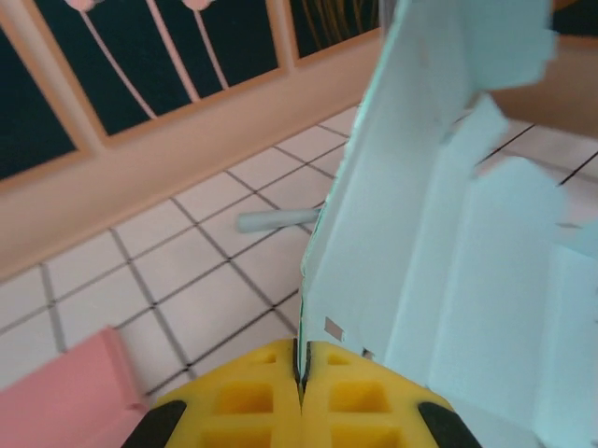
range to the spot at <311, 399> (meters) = 0.063
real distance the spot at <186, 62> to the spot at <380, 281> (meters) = 0.518
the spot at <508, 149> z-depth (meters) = 0.527
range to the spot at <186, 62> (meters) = 0.551
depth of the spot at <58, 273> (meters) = 0.490
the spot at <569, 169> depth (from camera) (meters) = 0.469
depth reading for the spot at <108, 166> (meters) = 0.548
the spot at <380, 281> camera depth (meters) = 0.159
